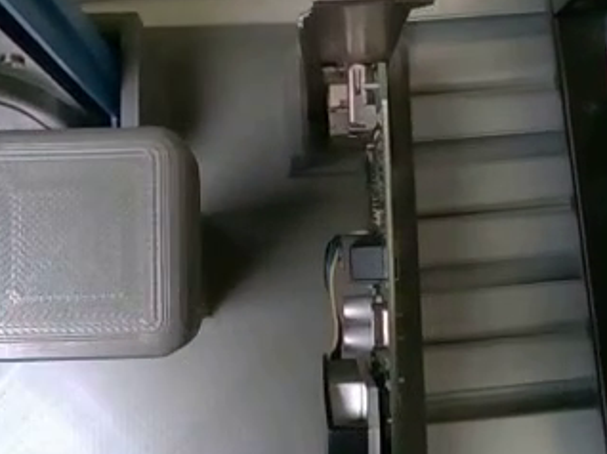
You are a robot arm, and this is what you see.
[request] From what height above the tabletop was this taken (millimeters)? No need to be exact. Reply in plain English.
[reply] It's 233 mm up.
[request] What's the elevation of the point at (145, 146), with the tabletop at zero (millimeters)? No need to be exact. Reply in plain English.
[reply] Its height is 143 mm.
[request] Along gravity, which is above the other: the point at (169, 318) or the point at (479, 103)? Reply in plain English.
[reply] It's the point at (169, 318).
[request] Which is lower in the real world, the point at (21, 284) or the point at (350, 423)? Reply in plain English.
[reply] It's the point at (350, 423).
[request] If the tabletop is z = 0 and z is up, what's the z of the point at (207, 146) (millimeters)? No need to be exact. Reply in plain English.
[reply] It's 0 mm up.
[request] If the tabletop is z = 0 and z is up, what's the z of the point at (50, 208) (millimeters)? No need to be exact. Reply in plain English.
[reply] It's 142 mm up.
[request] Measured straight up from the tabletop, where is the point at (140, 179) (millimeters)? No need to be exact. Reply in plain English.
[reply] Its height is 143 mm.
